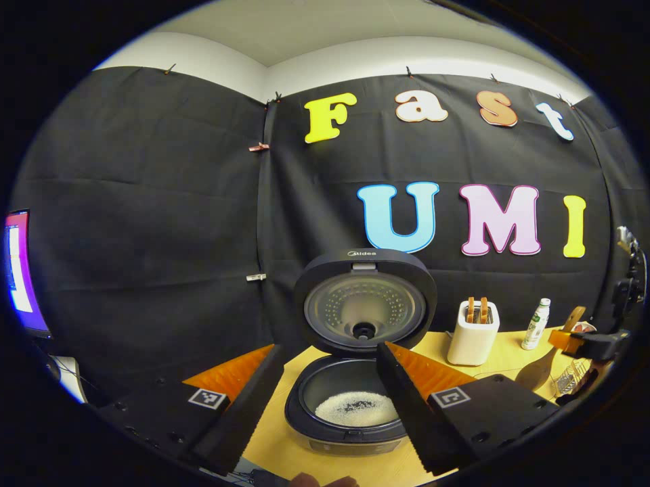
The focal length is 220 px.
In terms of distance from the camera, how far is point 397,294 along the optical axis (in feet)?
1.052

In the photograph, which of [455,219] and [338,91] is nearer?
[455,219]

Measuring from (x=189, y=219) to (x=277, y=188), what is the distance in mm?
475

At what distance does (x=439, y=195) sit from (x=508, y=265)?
0.420 m

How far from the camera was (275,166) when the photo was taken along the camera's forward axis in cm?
101.9

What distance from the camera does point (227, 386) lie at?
7.9 centimetres

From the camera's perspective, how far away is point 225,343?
76.5 centimetres

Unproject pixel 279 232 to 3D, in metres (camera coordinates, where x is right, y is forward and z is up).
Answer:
(-0.220, 1.022, 0.061)

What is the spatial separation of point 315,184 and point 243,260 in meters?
0.504

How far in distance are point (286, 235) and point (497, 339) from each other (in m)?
1.054

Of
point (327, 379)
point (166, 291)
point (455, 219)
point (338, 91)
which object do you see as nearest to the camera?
point (327, 379)

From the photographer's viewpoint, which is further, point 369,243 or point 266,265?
point 266,265

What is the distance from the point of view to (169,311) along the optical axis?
58.3cm

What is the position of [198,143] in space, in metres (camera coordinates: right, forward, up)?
(-0.534, 0.706, 0.479)

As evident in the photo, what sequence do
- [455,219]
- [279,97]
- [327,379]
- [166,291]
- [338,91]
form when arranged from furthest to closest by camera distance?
[279,97] → [338,91] → [455,219] → [166,291] → [327,379]

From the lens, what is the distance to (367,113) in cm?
80.2

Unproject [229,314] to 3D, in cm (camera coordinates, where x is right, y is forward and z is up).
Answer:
(-41.0, 81.2, -34.4)

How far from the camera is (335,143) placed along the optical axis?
0.876 meters

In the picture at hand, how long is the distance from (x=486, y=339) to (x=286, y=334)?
36.04 inches

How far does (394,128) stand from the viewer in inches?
29.96

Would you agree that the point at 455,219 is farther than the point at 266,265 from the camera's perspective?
No

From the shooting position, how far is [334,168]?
2.906 ft

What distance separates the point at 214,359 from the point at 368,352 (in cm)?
71.0
